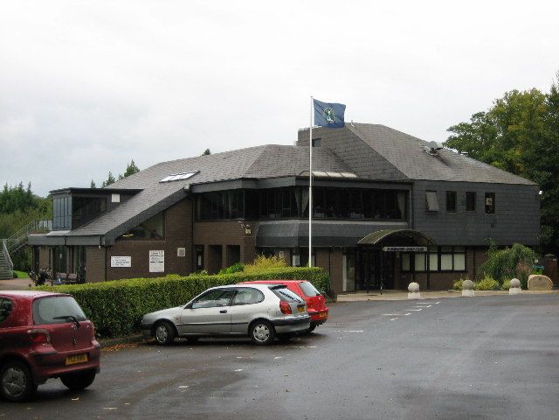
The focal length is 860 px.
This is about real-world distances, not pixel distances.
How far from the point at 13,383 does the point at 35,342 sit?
2.34 feet

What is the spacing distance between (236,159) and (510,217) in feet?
55.6

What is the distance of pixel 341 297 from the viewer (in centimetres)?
4084

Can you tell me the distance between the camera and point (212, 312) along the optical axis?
819 inches

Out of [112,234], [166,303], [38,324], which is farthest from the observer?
[112,234]

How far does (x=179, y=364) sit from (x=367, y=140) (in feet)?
117

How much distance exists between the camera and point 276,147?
52.1m

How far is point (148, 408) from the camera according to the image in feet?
40.6

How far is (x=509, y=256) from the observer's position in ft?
155

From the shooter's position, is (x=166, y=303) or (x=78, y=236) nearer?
(x=166, y=303)

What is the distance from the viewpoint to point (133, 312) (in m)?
22.4

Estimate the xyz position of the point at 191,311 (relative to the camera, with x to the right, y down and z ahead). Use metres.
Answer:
(-2.15, 2.47, 21.02)

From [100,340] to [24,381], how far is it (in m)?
8.18

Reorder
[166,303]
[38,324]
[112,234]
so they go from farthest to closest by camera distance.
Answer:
[112,234]
[166,303]
[38,324]

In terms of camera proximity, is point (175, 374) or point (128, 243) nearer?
point (175, 374)

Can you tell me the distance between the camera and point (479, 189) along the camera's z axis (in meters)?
50.3

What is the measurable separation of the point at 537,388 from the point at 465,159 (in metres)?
41.6

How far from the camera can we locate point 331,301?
3791 centimetres

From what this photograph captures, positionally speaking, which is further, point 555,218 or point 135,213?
point 555,218

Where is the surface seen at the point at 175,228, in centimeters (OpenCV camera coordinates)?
(-598, 108, 4909)

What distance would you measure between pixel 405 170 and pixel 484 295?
9222mm

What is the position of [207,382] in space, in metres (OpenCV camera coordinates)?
(-1.24, 2.96, 14.72)

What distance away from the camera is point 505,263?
1864 inches
